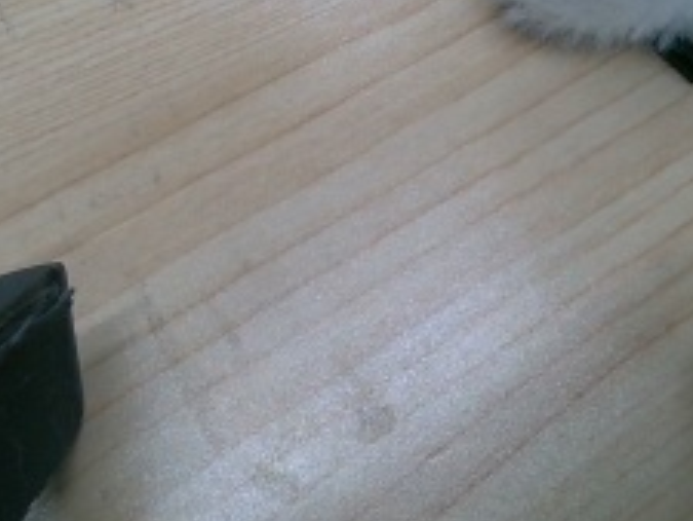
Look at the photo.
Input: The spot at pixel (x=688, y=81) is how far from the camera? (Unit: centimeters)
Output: The depth is 13.0 cm.
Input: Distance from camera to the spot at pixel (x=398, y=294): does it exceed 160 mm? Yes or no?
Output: No.
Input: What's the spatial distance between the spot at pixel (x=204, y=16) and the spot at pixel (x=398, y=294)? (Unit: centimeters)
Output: They're about 7.0 cm apart.
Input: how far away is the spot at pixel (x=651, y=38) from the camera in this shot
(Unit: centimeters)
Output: Depth: 13.1 cm.
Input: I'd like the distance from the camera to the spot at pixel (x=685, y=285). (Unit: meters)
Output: Somewhere near 0.113 m.
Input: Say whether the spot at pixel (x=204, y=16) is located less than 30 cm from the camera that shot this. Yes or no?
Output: Yes.
